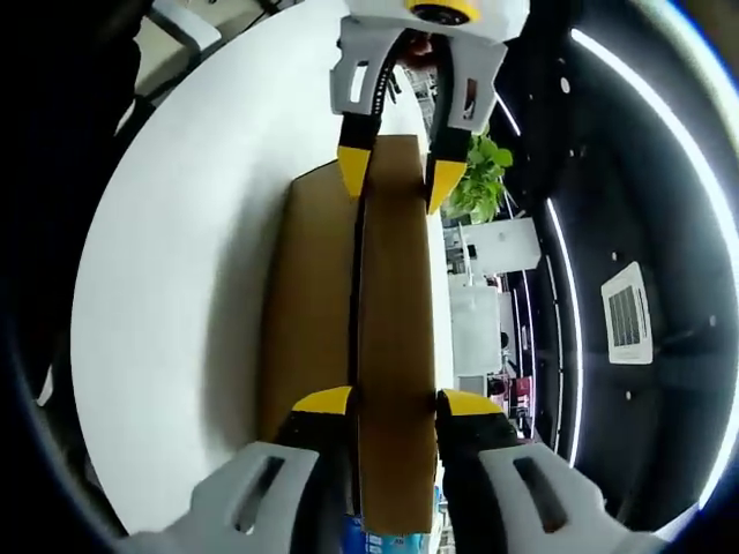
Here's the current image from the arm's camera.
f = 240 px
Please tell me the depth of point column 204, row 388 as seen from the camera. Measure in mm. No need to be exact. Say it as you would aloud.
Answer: one hundred twenty millimetres
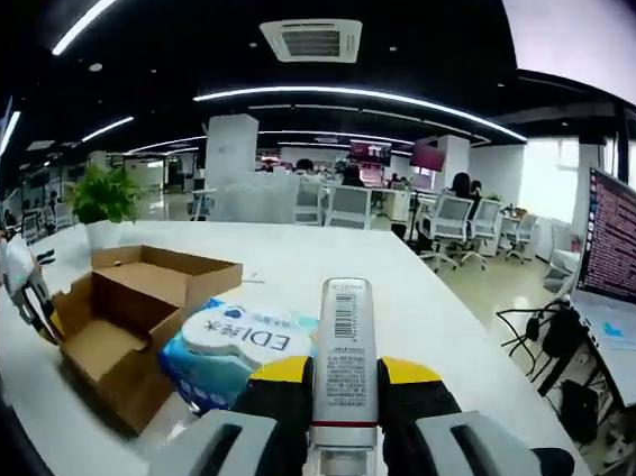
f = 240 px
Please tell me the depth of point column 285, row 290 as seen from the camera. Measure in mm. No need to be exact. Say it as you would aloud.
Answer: five hundred four millimetres
